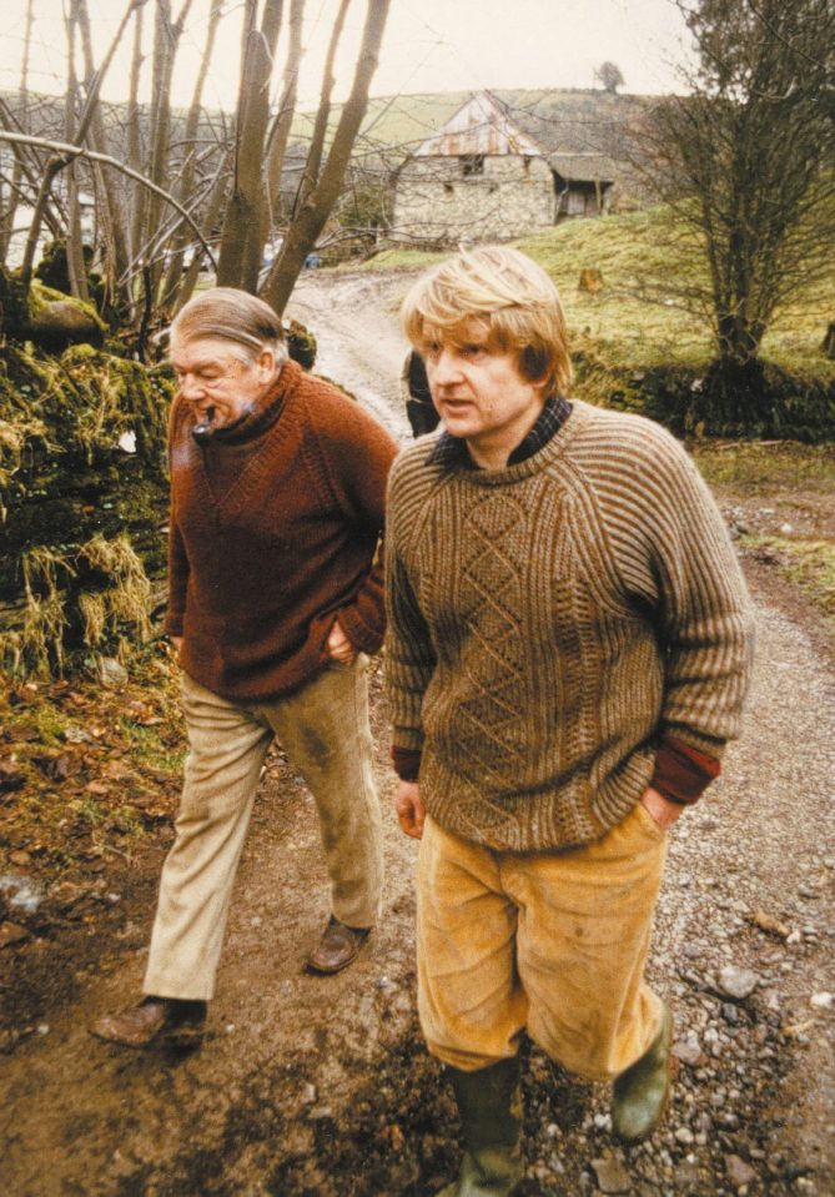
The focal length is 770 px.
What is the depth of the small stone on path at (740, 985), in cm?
269.5
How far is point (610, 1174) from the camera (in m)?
2.088
